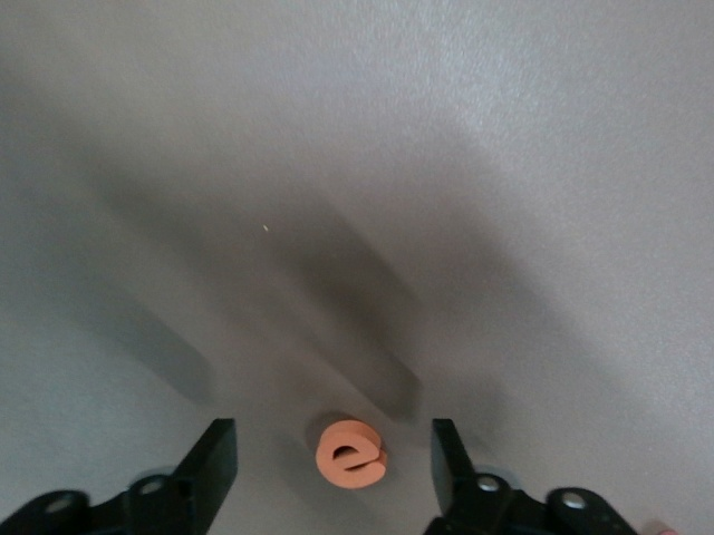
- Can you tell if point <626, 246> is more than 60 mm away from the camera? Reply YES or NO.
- YES.
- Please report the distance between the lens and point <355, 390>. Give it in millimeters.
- Approximately 162 mm.
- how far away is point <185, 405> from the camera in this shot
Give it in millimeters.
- Approximately 171 mm.
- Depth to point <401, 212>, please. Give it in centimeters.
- Approximately 14.1 cm.
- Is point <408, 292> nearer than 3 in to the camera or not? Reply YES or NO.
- NO.
